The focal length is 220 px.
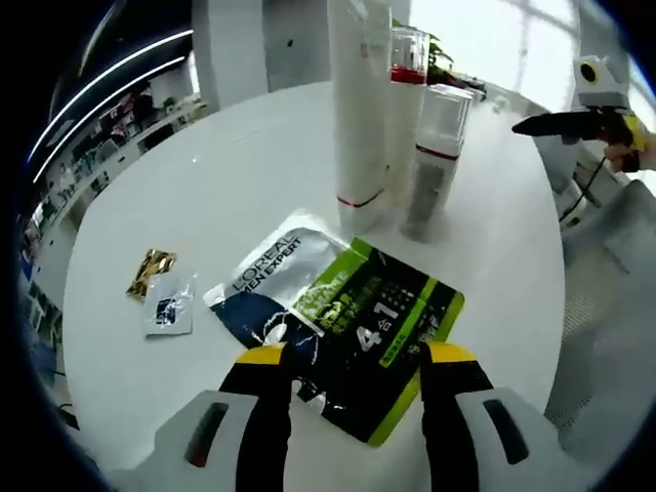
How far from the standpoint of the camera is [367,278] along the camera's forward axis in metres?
0.152

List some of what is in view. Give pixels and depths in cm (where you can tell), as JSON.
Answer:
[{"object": "small gold foil sachet", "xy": [149, 272]}, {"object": "tall white tube", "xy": [357, 113], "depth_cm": 10.4}, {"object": "clear cap", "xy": [444, 115]}, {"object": "pale sample sachet", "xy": [169, 305], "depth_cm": 13.5}, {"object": "red collar", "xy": [408, 76], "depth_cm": 11.5}, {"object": "round white worktop", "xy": [256, 174], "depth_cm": 25.6}]

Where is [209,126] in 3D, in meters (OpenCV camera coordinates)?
(-0.453, -0.410, 0.505)

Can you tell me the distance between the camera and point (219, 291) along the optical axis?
147mm

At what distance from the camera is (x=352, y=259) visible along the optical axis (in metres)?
0.162

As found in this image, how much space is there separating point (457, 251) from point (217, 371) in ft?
0.685

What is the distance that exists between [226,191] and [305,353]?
224 millimetres

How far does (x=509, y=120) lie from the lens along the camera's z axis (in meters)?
0.668

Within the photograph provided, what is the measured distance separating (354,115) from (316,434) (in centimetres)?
18.2

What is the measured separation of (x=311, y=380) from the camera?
0.359 feet

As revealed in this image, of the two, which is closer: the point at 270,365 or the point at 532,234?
the point at 270,365

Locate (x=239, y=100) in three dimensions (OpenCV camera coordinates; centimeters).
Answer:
(-130.9, -181.1, 186.1)

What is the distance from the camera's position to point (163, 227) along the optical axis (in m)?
0.201

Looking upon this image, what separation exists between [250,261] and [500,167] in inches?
15.76

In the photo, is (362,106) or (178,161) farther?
(178,161)

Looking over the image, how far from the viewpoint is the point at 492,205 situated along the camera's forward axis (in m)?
0.217

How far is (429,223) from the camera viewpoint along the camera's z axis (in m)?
0.159
